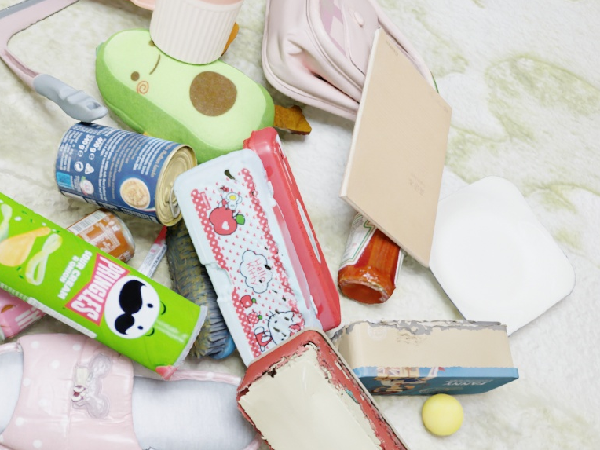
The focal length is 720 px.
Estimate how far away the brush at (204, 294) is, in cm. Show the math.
Opposite edges: (168, 227), (217, 359)
Actual size across the view ≈ 13.7 cm
Size in pixels = √((217 - 168)² + (359 - 227)²) = 141 px
Depth = focal length × actual size / size in pixels = 720 × 13.7 / 141 = 70.0 cm
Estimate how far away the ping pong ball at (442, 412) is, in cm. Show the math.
Opposite edges: (442, 393), (442, 436)
Actual size across the view ≈ 4.3 cm
Size in pixels = 436 - 393 = 43 px
Depth = focal length × actual size / size in pixels = 720 × 4.3 / 43 = 72.0 cm
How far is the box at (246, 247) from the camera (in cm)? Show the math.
Opposite edges: (255, 130), (334, 328)
Actual size across the view ≈ 19.8 cm
Size in pixels = √((334 - 255)² + (328 - 130)²) = 213 px
Depth = focal length × actual size / size in pixels = 720 × 19.8 / 213 = 66.9 cm
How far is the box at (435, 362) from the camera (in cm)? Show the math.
Opposite edges: (342, 356), (511, 356)
Actual size across the view ≈ 16.6 cm
Size in pixels = 511 - 342 = 169 px
Depth = focal length × actual size / size in pixels = 720 × 16.6 / 169 = 70.7 cm
